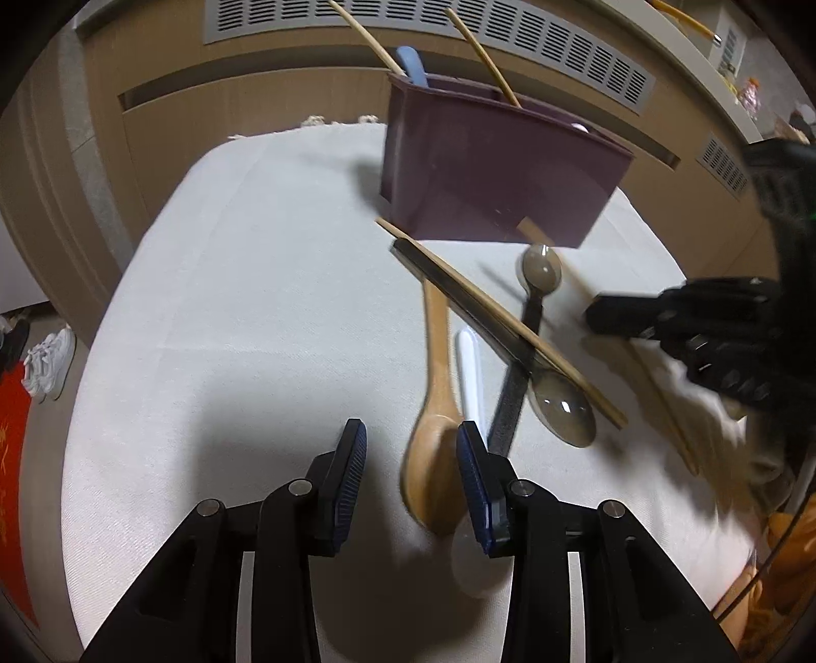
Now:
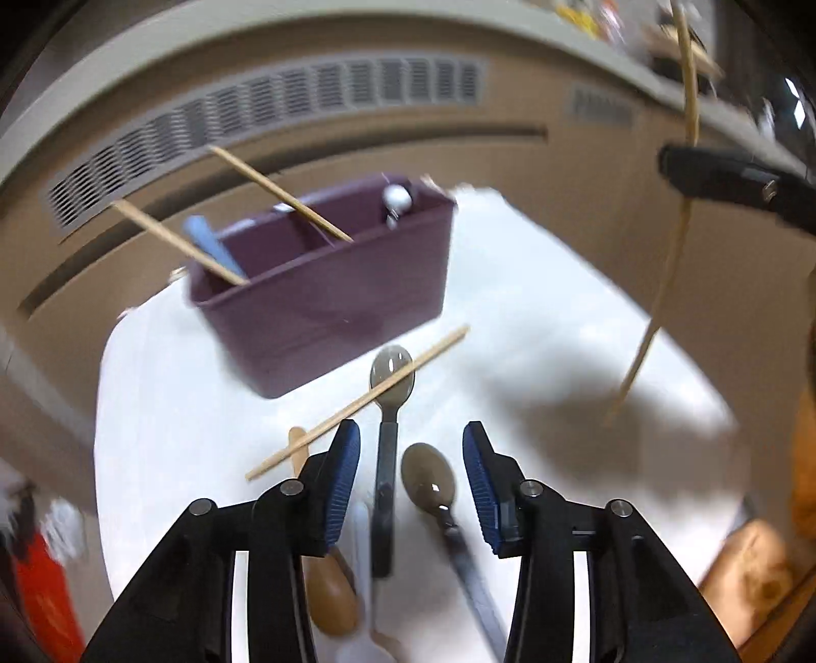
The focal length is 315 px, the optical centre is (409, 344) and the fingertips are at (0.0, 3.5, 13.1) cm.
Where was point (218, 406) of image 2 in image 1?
[340, 227]
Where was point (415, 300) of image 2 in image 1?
[567, 219]
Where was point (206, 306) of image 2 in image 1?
[419, 91]
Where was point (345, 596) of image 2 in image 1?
[446, 454]
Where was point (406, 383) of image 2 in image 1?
[554, 277]
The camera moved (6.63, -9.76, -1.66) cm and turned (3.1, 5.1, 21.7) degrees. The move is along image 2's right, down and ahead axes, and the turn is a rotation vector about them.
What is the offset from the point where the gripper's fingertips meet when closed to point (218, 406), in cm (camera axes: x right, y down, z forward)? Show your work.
Match in image 1: (340, 227)
Lens distortion: too large to triangulate
Depth ~ 22.4 cm
Right of the camera ~ -15.9 cm
Down from the camera ~ 5.2 cm
Offset = (right, down, depth) - fingertips = (-15.9, 5.2, 22.4) - (0.0, 3.5, 13.1) = (-15.9, 1.7, 9.3) cm
If I closed now, would that point be between the fingertips? no
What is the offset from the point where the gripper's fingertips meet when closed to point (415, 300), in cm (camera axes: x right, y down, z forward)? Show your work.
Match in image 1: (567, 219)
Lens distortion: too large to triangulate
Depth ~ 24.1 cm
Right of the camera = (x - centre x) * depth / focal length = (415 - 409) * 24.1 / 315 = 0.5 cm
Down from the camera = (y - centre y) * depth / focal length = (300 - 344) * 24.1 / 315 = -3.4 cm
Offset = (right, down, depth) - fingertips = (0.5, -3.4, 24.1) - (0.0, 3.5, 13.1) = (0.5, -6.9, 11.0) cm
If I closed now, would that point be between the fingertips? no
